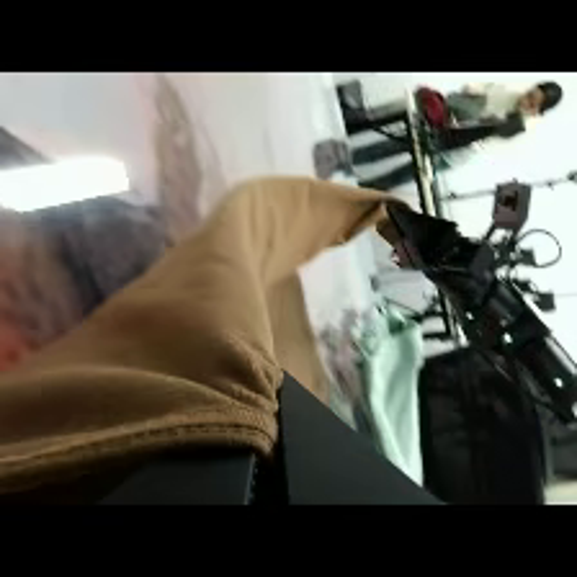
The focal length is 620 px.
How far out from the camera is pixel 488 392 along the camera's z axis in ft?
5.79

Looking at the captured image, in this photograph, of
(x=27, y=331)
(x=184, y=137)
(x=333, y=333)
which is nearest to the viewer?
(x=27, y=331)

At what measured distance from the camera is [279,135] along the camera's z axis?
727mm

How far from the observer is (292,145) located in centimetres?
77.2

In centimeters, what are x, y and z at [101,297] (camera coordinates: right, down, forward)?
(-9.8, 0.0, 36.3)

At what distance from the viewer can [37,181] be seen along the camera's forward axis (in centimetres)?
32.9

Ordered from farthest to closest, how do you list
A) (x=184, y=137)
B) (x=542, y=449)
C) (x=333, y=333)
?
(x=542, y=449) > (x=333, y=333) > (x=184, y=137)

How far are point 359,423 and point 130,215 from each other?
599 mm

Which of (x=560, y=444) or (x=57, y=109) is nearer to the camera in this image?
(x=57, y=109)

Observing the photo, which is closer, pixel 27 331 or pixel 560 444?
pixel 27 331

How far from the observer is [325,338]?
2.617 feet

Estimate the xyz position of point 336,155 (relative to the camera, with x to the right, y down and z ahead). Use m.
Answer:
(0.107, -0.228, 0.990)

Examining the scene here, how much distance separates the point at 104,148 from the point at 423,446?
168.0 cm

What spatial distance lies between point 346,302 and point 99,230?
0.59m

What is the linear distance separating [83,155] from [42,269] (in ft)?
0.28

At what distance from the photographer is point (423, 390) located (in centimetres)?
186.3

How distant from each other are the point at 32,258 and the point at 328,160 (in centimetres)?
68.4

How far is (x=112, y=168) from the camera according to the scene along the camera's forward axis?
0.40 metres

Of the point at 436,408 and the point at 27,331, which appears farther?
the point at 436,408

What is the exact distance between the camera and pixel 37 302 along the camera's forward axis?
312mm

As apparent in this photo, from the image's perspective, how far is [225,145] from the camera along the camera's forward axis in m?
0.57

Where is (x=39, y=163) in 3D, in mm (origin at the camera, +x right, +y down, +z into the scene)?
(-124, -73, 334)

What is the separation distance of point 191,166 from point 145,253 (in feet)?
0.38
